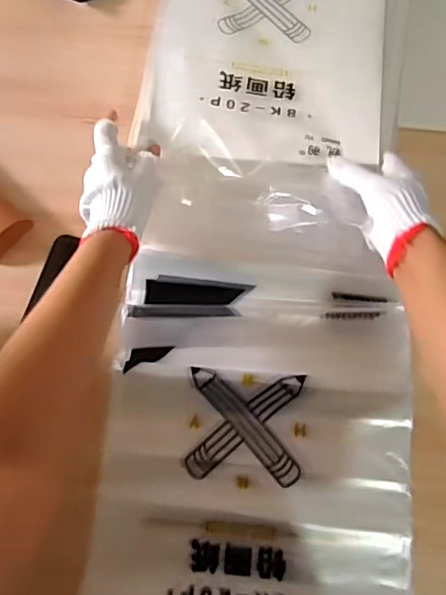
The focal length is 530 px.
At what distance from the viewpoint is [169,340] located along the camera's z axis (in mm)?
576

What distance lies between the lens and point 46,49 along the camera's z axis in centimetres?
67.9

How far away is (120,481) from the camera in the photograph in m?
0.547

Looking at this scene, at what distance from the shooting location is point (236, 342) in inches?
22.64

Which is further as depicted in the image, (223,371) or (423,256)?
(223,371)

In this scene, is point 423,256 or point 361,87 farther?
point 361,87

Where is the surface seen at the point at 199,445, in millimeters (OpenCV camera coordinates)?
(-23, 143, 555)

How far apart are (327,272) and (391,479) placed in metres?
0.205

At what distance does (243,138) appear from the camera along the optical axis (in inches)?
21.92

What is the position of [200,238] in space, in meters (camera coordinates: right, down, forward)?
(-0.023, -0.063, 0.552)

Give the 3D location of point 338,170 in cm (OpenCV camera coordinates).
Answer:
(11.5, -12.6, 51.3)

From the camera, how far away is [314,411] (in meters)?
0.549

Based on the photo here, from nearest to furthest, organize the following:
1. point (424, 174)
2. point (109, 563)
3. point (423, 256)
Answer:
point (423, 256), point (109, 563), point (424, 174)

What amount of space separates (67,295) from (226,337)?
0.663 ft

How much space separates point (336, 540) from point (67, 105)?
576mm

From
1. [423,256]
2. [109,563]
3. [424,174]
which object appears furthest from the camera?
[424,174]

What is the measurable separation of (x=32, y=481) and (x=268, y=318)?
287 millimetres

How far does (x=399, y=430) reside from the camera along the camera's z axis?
0.545 metres

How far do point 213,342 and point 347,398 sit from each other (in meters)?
0.146

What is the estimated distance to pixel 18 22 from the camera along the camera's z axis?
694 millimetres

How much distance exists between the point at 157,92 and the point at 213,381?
0.327 m

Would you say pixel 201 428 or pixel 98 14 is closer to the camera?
pixel 201 428

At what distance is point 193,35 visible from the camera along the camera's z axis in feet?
1.919
